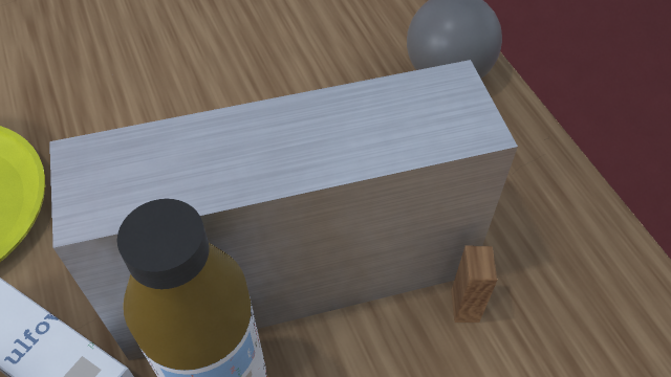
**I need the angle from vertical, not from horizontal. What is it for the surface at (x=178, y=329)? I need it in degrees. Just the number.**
21

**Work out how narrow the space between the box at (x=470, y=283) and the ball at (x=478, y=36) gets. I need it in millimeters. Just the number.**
147

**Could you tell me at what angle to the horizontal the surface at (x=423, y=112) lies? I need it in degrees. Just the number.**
0

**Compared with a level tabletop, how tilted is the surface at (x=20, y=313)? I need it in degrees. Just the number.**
0

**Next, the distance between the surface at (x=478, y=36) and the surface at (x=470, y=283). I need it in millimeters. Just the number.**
181

